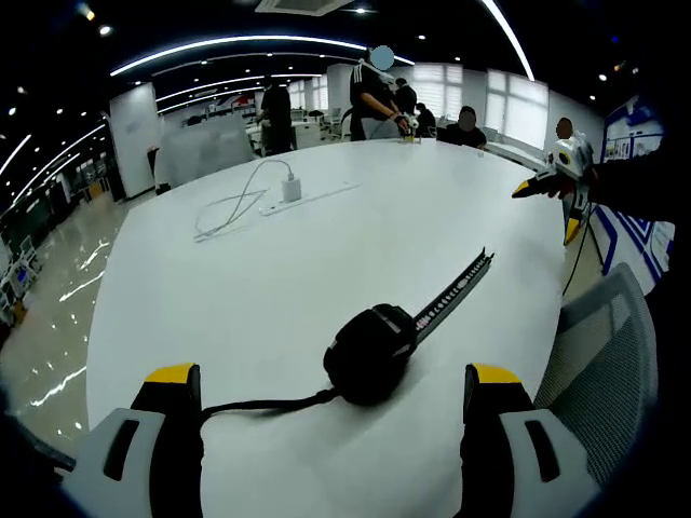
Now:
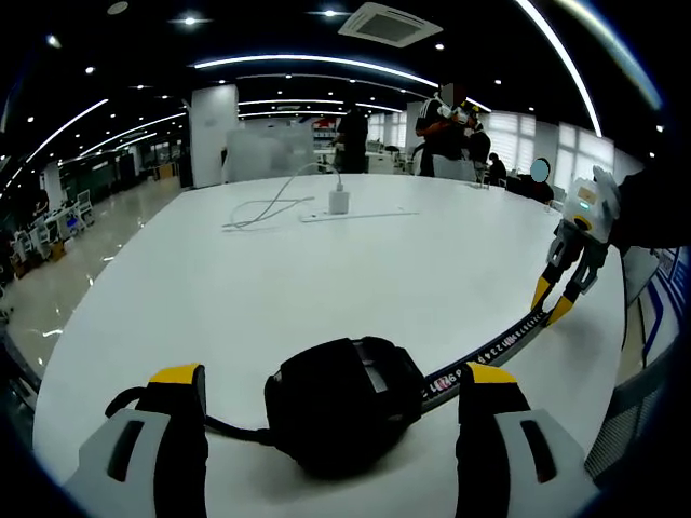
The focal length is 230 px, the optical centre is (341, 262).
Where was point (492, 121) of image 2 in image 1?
[416, 73]
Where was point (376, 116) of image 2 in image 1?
[295, 83]
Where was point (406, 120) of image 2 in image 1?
[327, 82]
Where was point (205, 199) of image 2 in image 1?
[157, 212]
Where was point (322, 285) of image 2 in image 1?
[308, 271]
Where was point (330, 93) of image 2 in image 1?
[247, 70]
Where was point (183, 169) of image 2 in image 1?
[113, 183]
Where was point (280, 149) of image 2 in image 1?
[210, 140]
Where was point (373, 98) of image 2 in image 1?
[291, 67]
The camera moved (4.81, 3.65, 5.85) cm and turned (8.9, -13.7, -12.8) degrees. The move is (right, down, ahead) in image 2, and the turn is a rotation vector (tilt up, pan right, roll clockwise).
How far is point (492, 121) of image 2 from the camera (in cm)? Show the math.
Same point in image 1: (416, 73)
Lens distortion: too large to triangulate
Depth by eye ≈ 392.8 cm
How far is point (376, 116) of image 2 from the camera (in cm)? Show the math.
Same point in image 1: (295, 83)
Lens distortion: too large to triangulate
Depth by eye ≈ 529.5 cm
